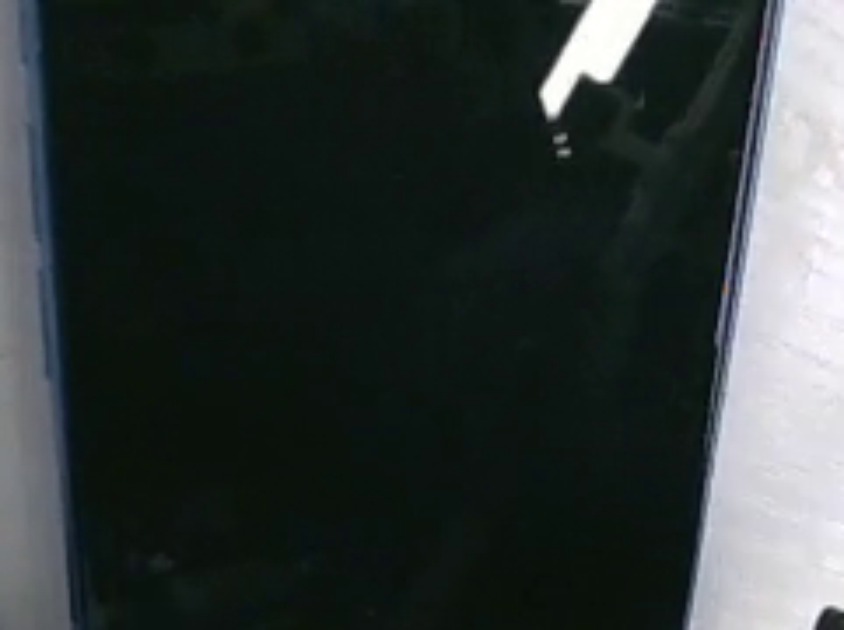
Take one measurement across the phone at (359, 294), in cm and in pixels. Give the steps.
Physical span ≈ 6.9 cm
Edges: (47, 294), (730, 294)
Span in the image = 730 - 47 = 683 px
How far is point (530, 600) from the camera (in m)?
0.155
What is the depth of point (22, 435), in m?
0.140
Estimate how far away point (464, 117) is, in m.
0.128
